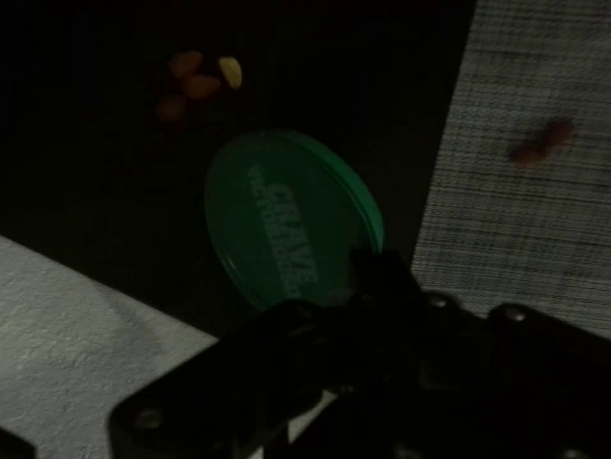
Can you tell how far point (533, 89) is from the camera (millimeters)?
It's roughly 239 millimeters from the lens.
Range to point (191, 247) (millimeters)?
I'd say 310 millimeters.
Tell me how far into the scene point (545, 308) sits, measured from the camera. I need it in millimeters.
The camera is 306 millimeters from point (545, 308).
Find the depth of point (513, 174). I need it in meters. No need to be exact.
Maybe 0.26 meters.
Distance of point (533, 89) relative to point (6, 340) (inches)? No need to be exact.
Best guess: 13 inches.
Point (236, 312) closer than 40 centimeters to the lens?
Yes
